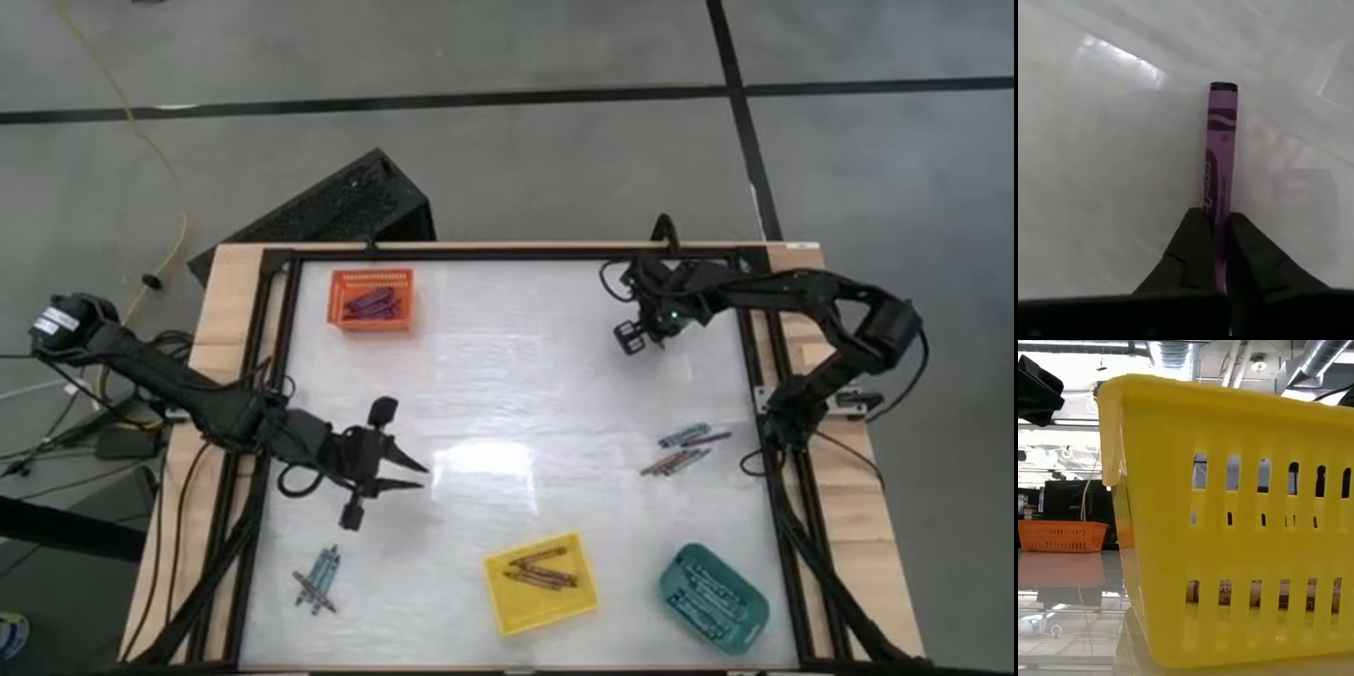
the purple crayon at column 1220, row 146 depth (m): 0.106
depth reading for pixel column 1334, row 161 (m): 0.115
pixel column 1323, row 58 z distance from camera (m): 0.112
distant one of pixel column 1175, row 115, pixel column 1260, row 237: pixel column 1175, row 115
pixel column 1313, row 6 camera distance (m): 0.111
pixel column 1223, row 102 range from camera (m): 0.104
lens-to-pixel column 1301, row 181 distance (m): 0.115
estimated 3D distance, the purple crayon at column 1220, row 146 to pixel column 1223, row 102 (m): 0.013
